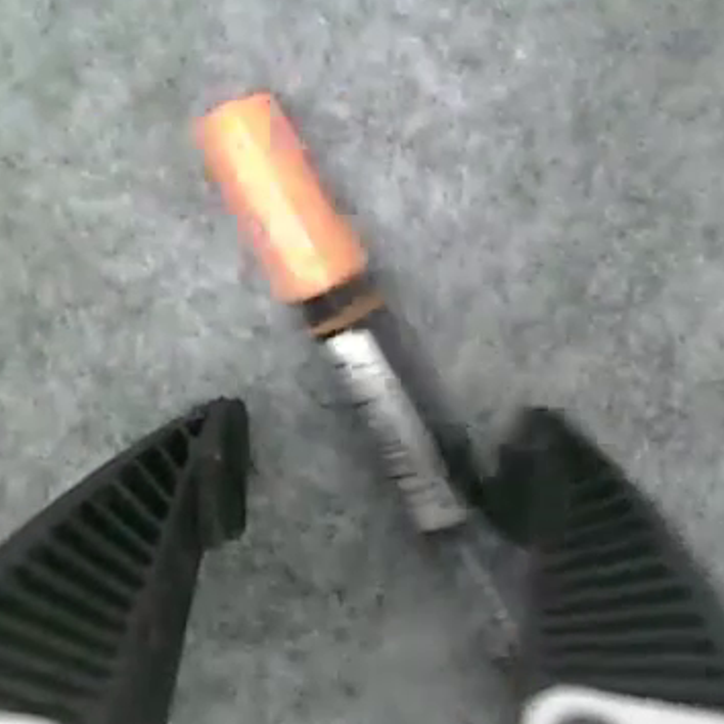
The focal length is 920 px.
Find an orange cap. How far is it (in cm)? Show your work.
Position in the image: (309, 250)
Edge pixels: (229, 103), (328, 289)
Apparent size = √((328 - 229)² + (289 - 103)²) = 211 px
Actual size ≈ 2.4 cm
Depth = focal length × actual size / apparent size = 920 × 2.4 / 211 = 10.5 cm
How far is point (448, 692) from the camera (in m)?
0.111
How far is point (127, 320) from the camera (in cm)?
10.2
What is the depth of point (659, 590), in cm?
9.2
